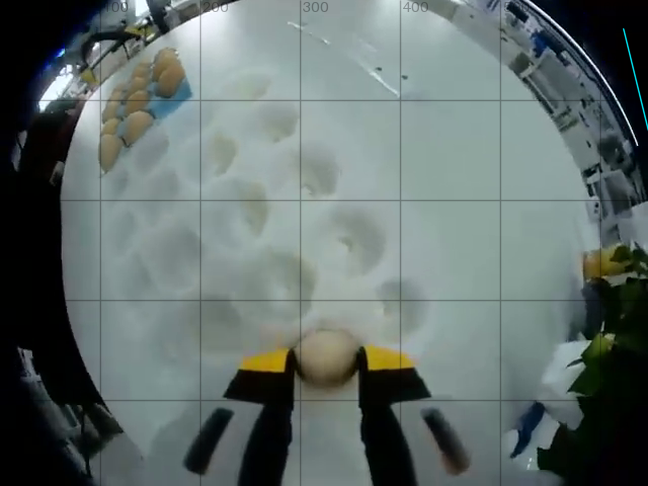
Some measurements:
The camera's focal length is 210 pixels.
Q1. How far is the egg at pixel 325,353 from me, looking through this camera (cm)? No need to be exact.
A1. The range from the camera to the egg at pixel 325,353 is 10 centimetres.

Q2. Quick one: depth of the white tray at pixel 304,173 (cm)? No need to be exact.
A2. The white tray at pixel 304,173 is at a depth of 14 centimetres.

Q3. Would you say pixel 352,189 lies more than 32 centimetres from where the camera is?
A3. No.

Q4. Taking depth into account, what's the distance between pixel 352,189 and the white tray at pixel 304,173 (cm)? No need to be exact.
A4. Straight-line distance, pixel 352,189 to the white tray at pixel 304,173: 4 centimetres.

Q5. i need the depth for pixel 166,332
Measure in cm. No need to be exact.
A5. Pixel 166,332 has a depth from the camera of 13 centimetres.

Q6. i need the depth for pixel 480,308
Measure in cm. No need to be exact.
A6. The depth at pixel 480,308 is 15 centimetres.

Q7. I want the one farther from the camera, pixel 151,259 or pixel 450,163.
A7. Of the pair pixel 151,259 and pixel 450,163, the one farther out is pixel 450,163.

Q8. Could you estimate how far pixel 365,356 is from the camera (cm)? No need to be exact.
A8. In camera coordinates, pixel 365,356 has a depth of 9 centimetres.

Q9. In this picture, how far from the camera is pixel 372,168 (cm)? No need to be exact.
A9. The range from the camera to pixel 372,168 is 16 centimetres.

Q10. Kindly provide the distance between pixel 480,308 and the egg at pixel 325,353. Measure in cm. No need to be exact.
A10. The distance separating pixel 480,308 and the egg at pixel 325,353 is roughly 15 centimetres.

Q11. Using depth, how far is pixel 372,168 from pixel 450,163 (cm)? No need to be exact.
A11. The direct distance between pixel 372,168 and pixel 450,163 works out to 9 centimetres.

